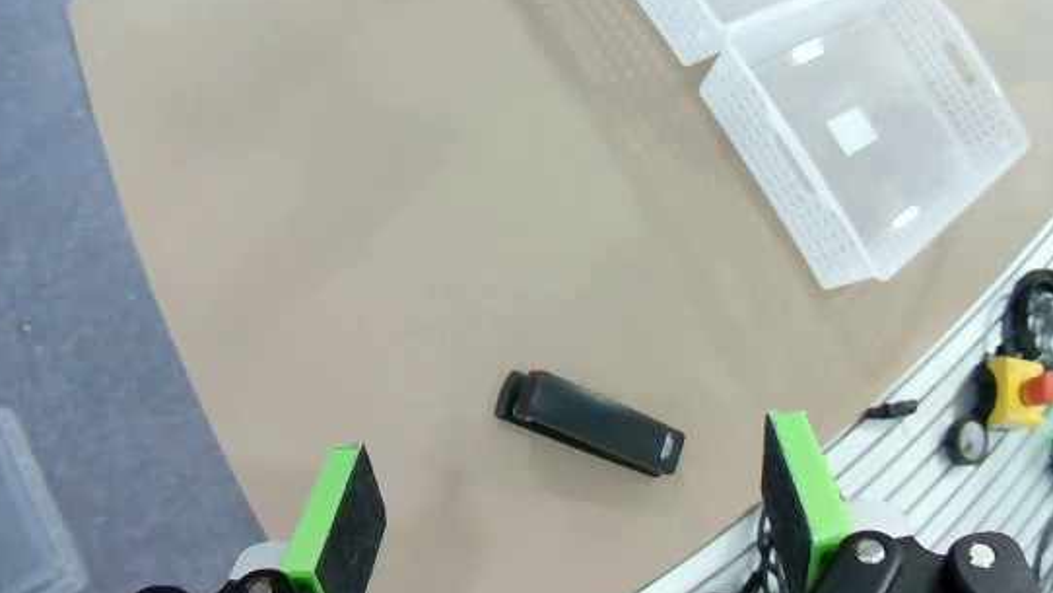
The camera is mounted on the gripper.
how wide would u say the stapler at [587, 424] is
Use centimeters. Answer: 3.6 centimeters, roughly.
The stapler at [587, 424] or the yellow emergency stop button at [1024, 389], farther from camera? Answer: The yellow emergency stop button is further away.
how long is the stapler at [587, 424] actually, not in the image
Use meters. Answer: 0.124 meters end to end.
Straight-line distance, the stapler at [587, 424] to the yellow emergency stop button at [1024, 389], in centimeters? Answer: Close to 57.8 centimeters.
